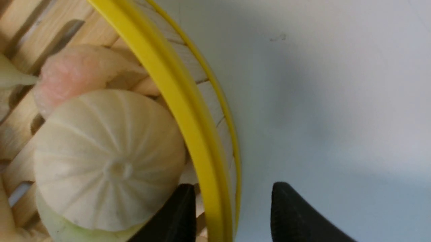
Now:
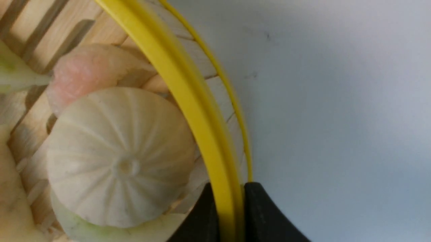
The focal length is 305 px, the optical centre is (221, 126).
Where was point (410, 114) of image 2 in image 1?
out of view
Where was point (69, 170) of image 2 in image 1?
moved
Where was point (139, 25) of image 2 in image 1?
moved
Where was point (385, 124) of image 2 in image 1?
out of view
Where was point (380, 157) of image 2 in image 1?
out of view
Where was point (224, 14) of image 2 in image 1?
out of view
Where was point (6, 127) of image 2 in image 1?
out of view
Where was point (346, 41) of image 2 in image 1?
out of view
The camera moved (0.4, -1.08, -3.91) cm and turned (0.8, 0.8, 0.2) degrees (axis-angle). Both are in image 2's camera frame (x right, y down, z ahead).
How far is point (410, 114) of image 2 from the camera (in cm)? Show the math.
Same point in image 1: out of view, so can't triangulate
Depth by eye ≈ 17.1 cm
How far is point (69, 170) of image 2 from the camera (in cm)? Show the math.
Same point in image 1: it moved, so can't triangulate
Depth by eye ≈ 9.3 cm
